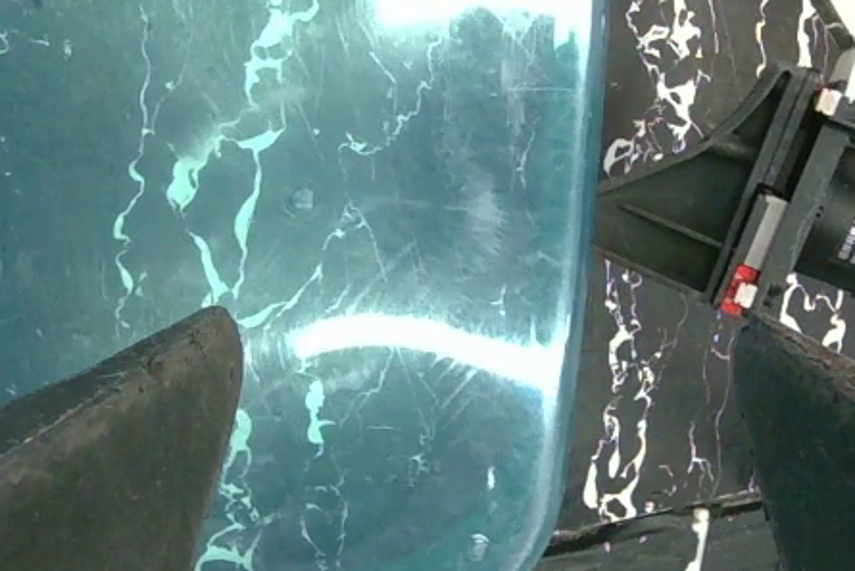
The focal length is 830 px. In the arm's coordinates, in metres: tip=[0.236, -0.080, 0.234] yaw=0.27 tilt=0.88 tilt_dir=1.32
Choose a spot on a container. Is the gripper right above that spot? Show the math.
Container: pixel (244, 97)
Spot straight below the gripper: (207, 197)
Gap right in the picture: about 0.016 m
Gap up in the picture: about 0.040 m
Picture right, in the arm's axes = (cos(yaw), sin(yaw)) = (cos(0.27), sin(0.27)) = (0.964, 0.267)
Picture up, in the arm's axes = (-sin(yaw), cos(yaw)) = (-0.267, 0.964)
Move = gap right * picture right + gap up * picture up = 0.016 * (0.964, 0.267) + 0.040 * (-0.267, 0.964) = (0.005, 0.043) m
Goal = tip + move = (0.236, -0.080) + (0.005, 0.043) = (0.241, -0.037) m
Distance to move = sqrt(0.005^2 + 0.043^2) = 0.043 m
Lined up (within 0.02 m)? 0.043 >= 0.02, so no
